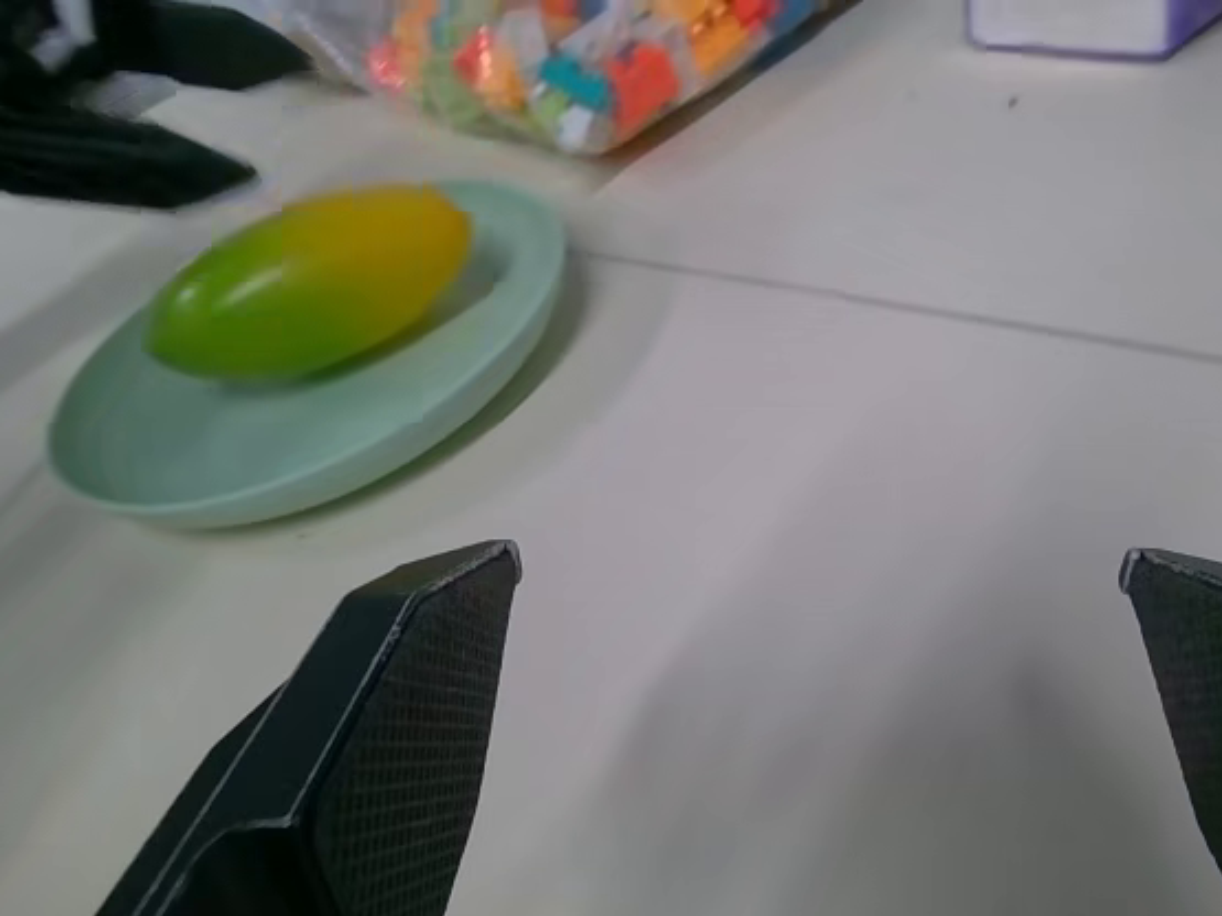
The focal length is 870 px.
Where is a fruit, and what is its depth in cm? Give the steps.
Pixel: (309, 276)
Edges: (278, 214), (343, 361)
Apparent size = √((343 - 278)² + (361 - 214)²) = 161 px
Physical size ≈ 4.9 cm
Distance from the camera = focal length · physical size / apparent size = 870 · 4.9 / 161 = 26.5 cm
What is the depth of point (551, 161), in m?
0.40
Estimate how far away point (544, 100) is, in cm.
36.2
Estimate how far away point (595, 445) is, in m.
0.26
